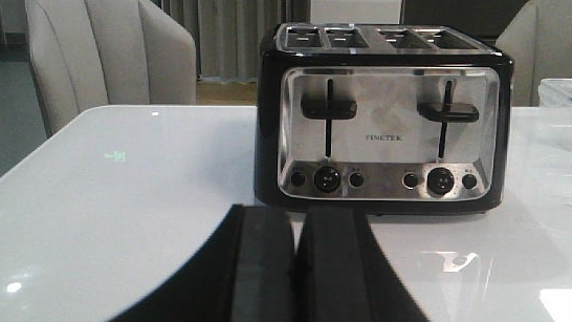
From the viewpoint of this photo, the toaster is 50.3 cm away.
The true width of the toaster is 24.5 cm.
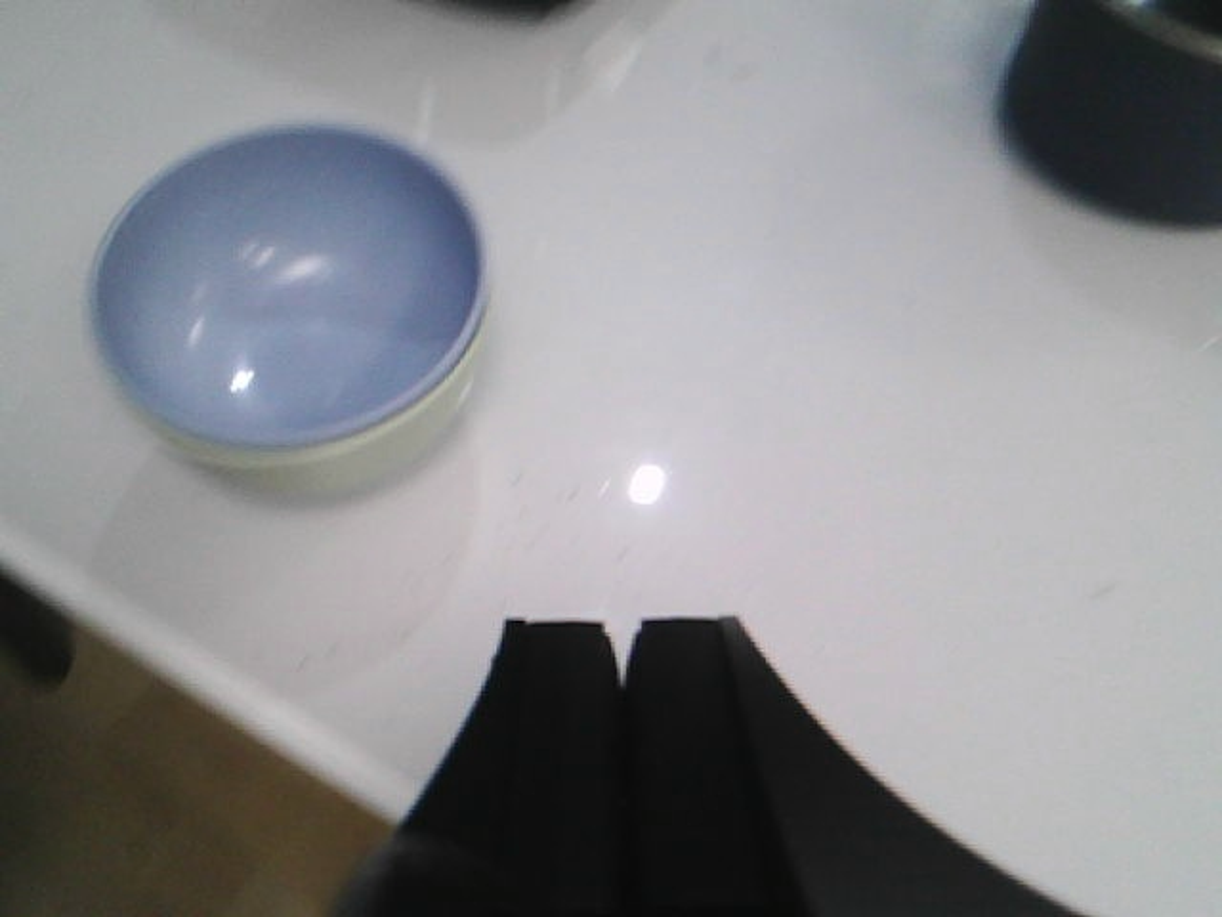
From the viewpoint of this photo, the blue bowl is 39.5 cm away.
The true width of the blue bowl is 13.7 cm.
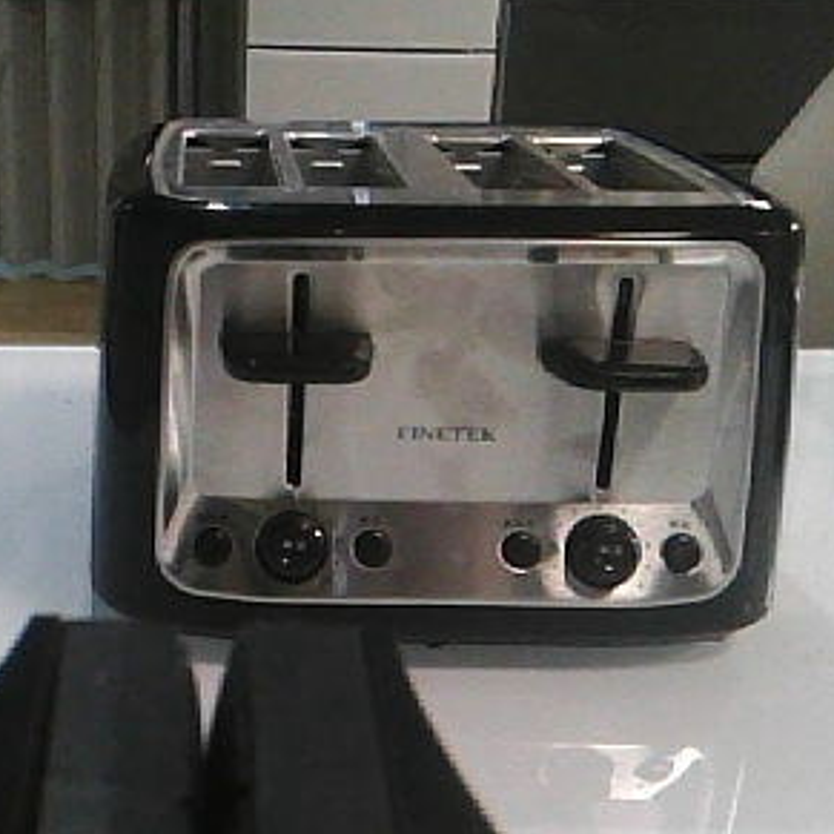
From the viewpoint of this photo, the toaster is 50.3 cm away.
